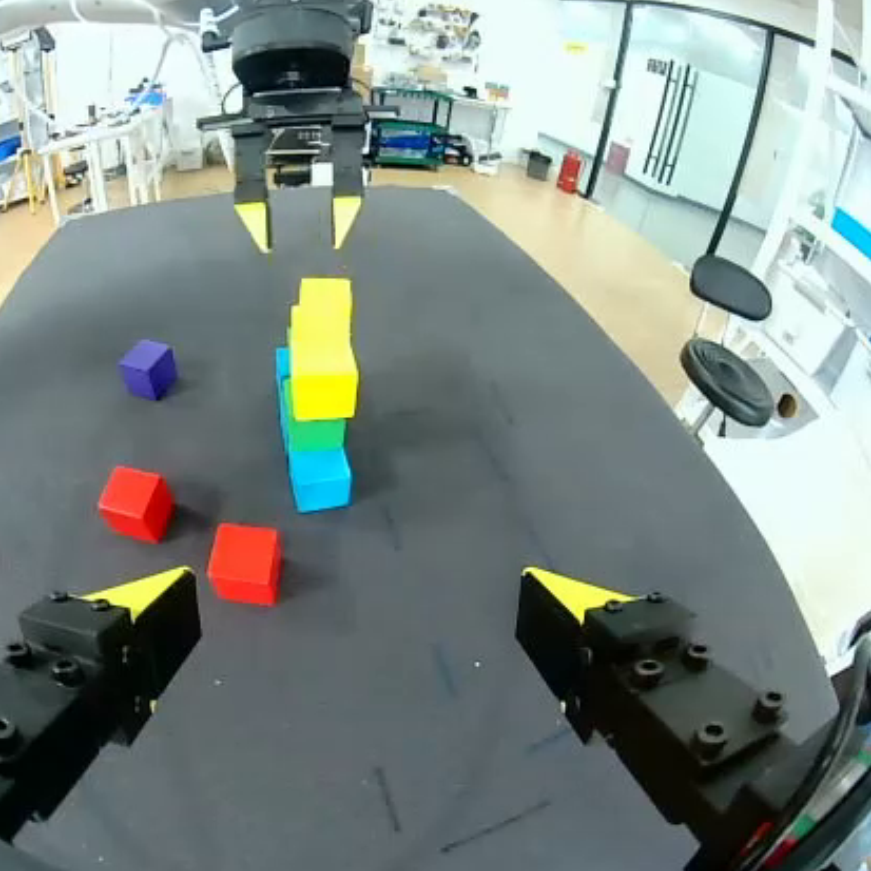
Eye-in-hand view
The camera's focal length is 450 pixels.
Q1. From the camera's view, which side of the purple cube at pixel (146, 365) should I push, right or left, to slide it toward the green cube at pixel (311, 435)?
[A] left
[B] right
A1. A

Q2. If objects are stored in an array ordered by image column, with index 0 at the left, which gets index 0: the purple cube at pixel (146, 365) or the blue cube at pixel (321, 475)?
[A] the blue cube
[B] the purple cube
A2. B

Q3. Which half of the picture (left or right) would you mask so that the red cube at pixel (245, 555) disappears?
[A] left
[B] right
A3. A

